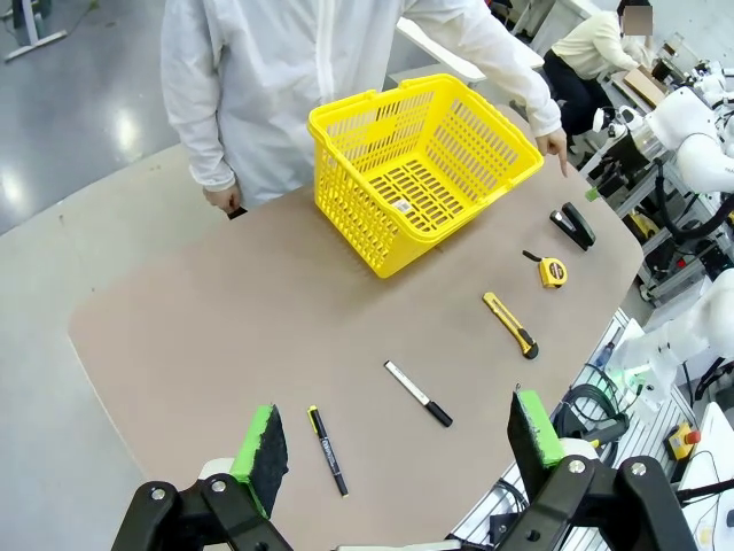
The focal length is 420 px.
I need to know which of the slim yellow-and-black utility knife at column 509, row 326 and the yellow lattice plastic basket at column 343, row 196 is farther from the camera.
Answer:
slim yellow-and-black utility knife
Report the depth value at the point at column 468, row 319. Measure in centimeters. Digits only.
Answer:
69.6
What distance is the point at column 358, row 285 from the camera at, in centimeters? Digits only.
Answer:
67.0
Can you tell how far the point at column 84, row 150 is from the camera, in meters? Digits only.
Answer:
1.662
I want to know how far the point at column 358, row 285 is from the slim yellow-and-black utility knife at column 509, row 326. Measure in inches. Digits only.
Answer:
11.0
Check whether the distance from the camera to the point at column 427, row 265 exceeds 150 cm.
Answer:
no
